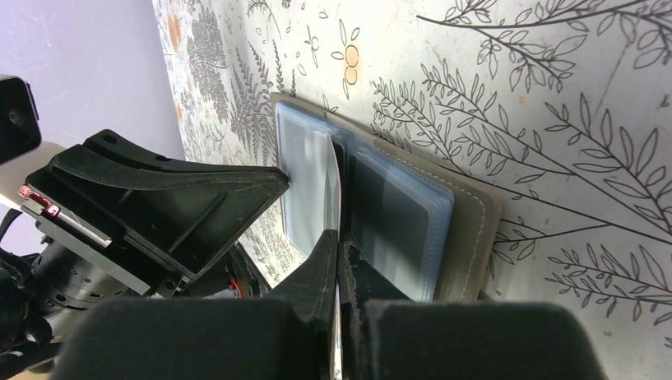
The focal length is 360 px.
Measured from the camera, the surface at column 101, row 17 sits behind the surface at column 600, row 348 by 45.3 centimeters.
Measured point to point, the surface at column 471, row 164 and the surface at column 600, row 348 are 6.0 centimeters apart.
Of the surface at column 50, row 316 and the surface at column 130, row 136, the camera is farther from the surface at column 130, row 136.
Taking the surface at column 471, row 164 as the reference, the surface at column 64, row 35 is farther away by 41.9 centimeters.
The distance between the camera and the surface at column 148, row 243 comes out to 20.0 centimeters.
Straight-line distance, the surface at column 101, row 17 to the surface at column 50, row 316: 49.4 centimeters.
